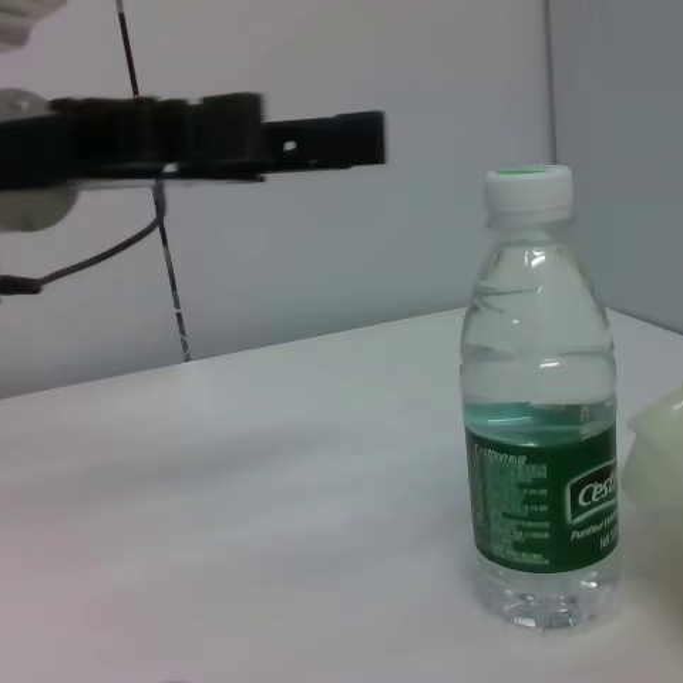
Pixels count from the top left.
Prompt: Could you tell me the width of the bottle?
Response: 5.7 centimetres.

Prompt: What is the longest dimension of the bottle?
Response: 17.7 centimetres.

